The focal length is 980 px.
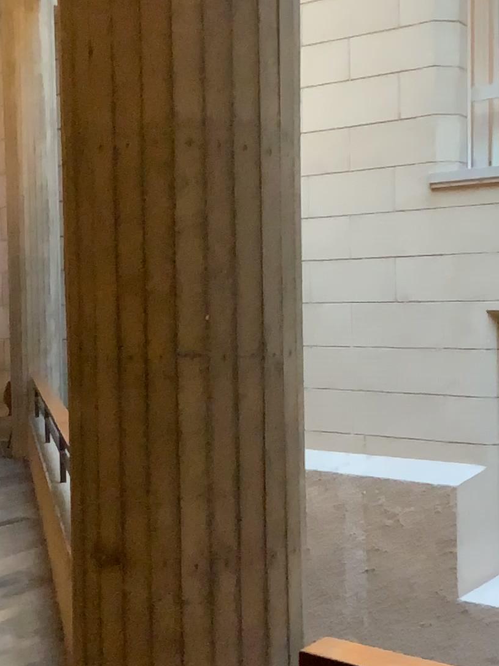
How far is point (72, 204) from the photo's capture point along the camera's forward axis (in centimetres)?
207

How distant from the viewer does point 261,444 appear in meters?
2.05

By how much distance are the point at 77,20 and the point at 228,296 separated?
66 centimetres

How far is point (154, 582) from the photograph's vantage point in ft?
6.59

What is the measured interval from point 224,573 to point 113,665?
12.4 inches

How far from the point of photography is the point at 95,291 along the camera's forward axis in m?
2.04

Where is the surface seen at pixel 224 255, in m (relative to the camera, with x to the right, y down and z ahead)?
(-0.05, -0.16, 1.99)

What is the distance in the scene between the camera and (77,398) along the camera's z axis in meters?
2.10

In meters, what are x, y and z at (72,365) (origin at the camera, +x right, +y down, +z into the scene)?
(-0.39, 0.07, 2.12)

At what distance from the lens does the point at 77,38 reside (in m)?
2.03

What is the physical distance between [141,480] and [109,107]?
2.54ft

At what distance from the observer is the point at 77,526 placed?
82.4 inches

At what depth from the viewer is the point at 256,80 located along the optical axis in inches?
79.1

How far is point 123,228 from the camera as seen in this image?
2.01m

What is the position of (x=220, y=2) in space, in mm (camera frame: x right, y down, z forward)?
(-61, -672, 1977)
